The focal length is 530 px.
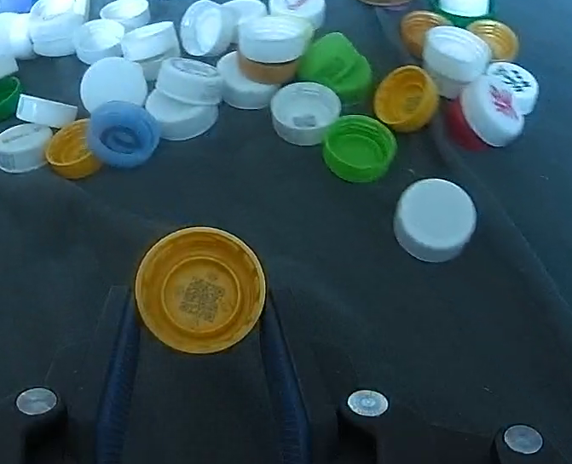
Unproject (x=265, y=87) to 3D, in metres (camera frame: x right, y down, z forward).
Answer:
(-0.008, -0.064, 0.229)

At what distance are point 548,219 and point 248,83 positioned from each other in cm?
14.4

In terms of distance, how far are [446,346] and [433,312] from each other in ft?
0.04

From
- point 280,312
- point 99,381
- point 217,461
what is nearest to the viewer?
point 99,381

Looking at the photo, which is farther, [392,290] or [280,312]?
[392,290]

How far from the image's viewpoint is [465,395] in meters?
0.16

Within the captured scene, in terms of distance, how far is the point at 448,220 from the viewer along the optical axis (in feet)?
0.64

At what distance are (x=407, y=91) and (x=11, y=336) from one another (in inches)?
7.65

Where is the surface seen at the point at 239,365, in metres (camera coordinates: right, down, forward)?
(-0.015, 0.046, 0.175)

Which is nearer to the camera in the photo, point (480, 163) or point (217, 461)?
point (217, 461)

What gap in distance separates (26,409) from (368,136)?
0.17 meters

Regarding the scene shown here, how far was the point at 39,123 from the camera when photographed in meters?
0.22

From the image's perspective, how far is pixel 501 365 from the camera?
16.9cm

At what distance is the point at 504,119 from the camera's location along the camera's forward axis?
0.21m

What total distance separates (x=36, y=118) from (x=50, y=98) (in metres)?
0.04

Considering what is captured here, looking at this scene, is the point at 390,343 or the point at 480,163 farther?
the point at 480,163

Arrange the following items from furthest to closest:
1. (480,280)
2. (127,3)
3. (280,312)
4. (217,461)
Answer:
(127,3)
(480,280)
(217,461)
(280,312)

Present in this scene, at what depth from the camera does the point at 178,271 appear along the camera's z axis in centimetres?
11.1

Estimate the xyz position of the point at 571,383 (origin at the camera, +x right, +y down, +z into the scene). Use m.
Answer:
(0.103, 0.055, 0.162)

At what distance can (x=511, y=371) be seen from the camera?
167 millimetres

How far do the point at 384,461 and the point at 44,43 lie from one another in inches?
10.91

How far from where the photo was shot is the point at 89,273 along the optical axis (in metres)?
0.19

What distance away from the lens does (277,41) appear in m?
0.22
